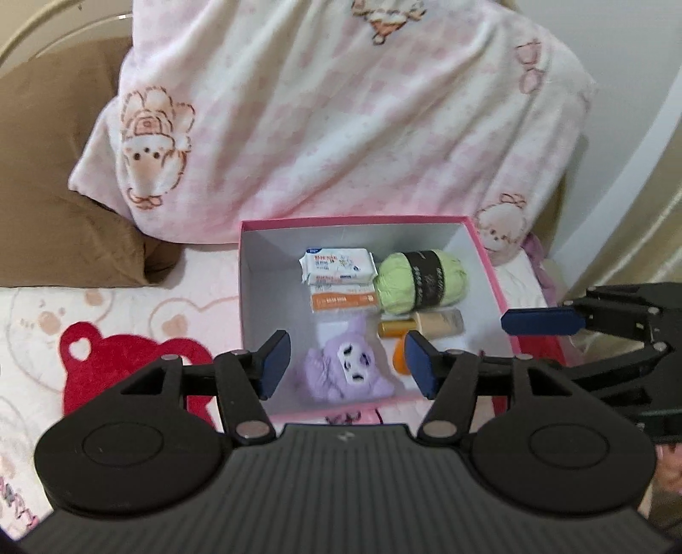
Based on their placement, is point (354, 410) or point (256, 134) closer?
point (256, 134)

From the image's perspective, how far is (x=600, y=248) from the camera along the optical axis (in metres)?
0.734

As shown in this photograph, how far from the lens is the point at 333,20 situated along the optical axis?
246mm

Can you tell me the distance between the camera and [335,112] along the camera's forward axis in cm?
31.6

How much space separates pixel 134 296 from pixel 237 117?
269 millimetres

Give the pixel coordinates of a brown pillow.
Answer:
(56, 191)

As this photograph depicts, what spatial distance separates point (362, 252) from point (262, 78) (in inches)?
9.37

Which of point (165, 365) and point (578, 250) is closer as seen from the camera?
point (165, 365)

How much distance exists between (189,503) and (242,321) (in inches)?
9.64

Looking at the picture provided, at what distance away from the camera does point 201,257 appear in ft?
1.365

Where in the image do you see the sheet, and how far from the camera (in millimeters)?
[106,340], 322 millimeters

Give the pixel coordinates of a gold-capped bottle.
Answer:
[426,323]

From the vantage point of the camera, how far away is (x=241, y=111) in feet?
0.927

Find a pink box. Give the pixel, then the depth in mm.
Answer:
(482, 258), 372 mm

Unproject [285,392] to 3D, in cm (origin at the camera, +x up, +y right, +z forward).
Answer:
(-14.8, -6.7, 34.4)

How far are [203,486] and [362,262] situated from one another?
0.355m

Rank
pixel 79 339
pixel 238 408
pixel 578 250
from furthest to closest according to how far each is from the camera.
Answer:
pixel 578 250 > pixel 79 339 > pixel 238 408

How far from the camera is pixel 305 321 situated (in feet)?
1.298

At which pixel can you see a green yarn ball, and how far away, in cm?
(420, 282), 37.7 cm

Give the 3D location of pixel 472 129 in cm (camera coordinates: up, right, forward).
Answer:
(16.2, 15.5, 33.9)

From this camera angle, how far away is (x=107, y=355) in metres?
0.313

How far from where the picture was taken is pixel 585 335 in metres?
0.656

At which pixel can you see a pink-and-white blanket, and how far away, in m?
(341, 119), 0.322 m
